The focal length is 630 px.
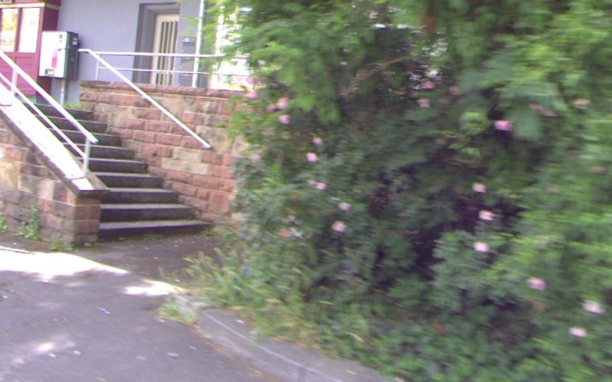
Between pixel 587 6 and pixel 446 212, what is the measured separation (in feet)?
4.68

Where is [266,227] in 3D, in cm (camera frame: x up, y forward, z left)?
(-22, 406, 25)

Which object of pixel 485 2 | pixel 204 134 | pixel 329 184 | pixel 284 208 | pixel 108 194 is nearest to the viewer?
pixel 485 2

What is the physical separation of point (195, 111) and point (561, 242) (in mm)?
6595

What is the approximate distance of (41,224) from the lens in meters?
7.05

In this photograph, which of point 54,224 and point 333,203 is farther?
point 54,224

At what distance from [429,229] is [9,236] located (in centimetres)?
517

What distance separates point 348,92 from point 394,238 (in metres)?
0.95

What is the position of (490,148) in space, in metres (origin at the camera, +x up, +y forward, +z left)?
(0.23, 3.50, -1.05)

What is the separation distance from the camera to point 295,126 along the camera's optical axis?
4.16m

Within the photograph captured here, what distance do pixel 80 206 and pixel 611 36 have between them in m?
5.52

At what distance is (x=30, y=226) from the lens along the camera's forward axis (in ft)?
23.1

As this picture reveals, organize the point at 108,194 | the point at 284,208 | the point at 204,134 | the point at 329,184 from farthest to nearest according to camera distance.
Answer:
the point at 204,134
the point at 108,194
the point at 329,184
the point at 284,208

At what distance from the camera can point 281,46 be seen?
364cm

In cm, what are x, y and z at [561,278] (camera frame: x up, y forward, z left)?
(-38, 276, -115)

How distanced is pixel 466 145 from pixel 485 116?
0.52 m

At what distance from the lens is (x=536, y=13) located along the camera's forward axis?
9.62 ft

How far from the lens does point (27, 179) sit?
723 cm

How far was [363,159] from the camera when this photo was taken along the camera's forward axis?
3861 millimetres

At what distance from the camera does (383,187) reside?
14.9 feet

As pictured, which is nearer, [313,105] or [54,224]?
[313,105]

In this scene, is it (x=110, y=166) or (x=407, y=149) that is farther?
(x=110, y=166)

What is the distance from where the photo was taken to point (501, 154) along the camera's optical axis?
4.05 meters
